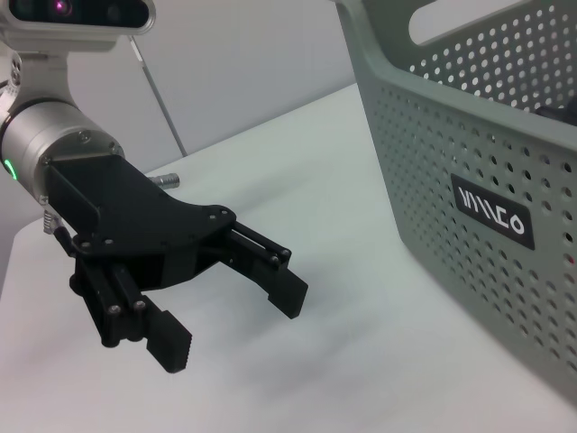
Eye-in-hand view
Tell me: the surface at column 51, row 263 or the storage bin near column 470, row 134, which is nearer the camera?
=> The storage bin near column 470, row 134.
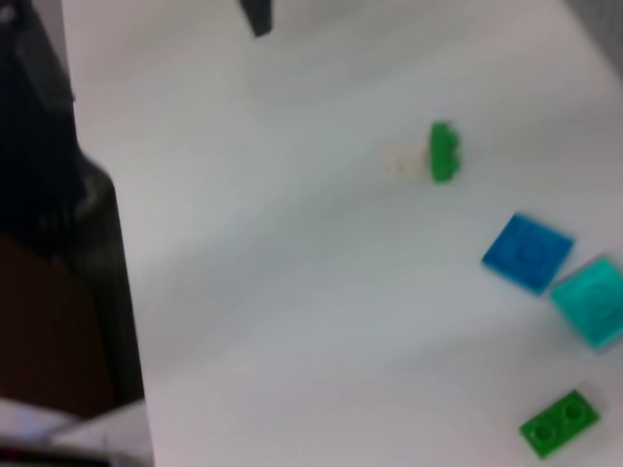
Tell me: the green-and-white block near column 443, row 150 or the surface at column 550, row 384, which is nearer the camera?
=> The surface at column 550, row 384.
